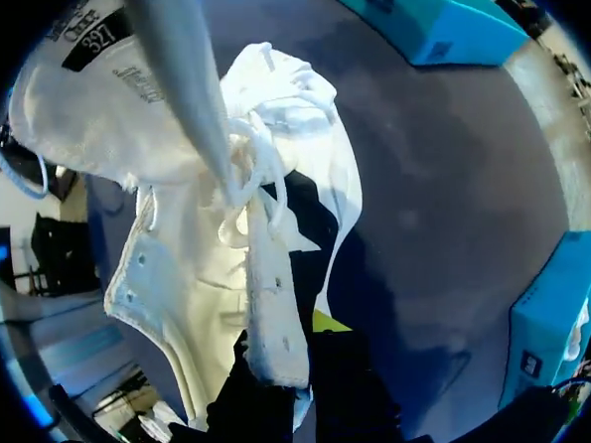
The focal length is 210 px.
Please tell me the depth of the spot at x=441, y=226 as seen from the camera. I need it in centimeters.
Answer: 19.9 centimeters
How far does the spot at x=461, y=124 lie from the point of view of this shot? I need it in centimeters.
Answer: 19.8 centimeters
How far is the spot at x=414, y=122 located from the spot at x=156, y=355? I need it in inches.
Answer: 20.1 inches
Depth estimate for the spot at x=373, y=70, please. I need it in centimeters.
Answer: 21.7 centimeters
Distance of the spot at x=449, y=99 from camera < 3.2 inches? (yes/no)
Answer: No
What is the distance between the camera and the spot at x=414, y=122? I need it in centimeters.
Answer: 20.8 centimeters
